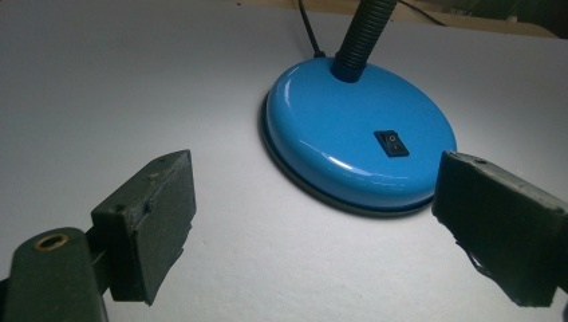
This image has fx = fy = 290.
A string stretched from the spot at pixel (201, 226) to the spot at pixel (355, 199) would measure 88 millimeters.
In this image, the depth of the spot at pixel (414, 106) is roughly 215 millimeters.
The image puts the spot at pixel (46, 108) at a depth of 182 millimeters.
